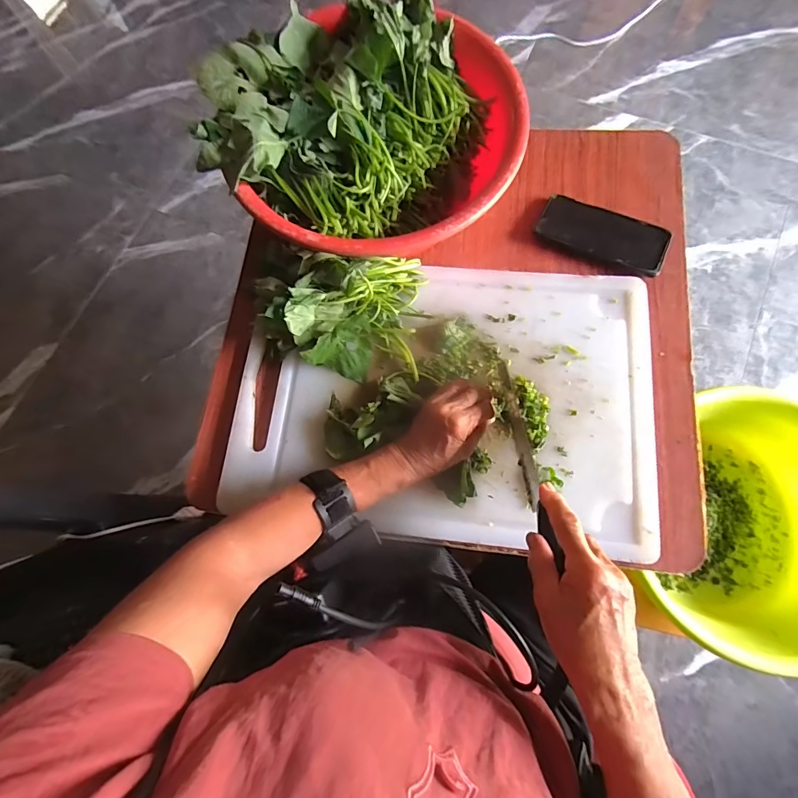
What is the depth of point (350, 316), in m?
0.445
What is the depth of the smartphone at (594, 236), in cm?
52.3
